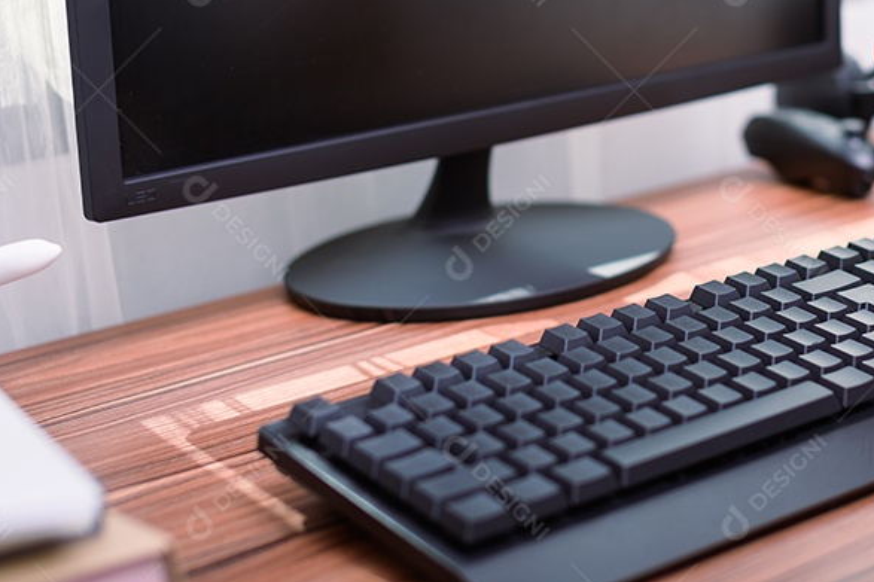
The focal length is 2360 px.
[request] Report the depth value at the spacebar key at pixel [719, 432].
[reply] Looks like 1059 mm.
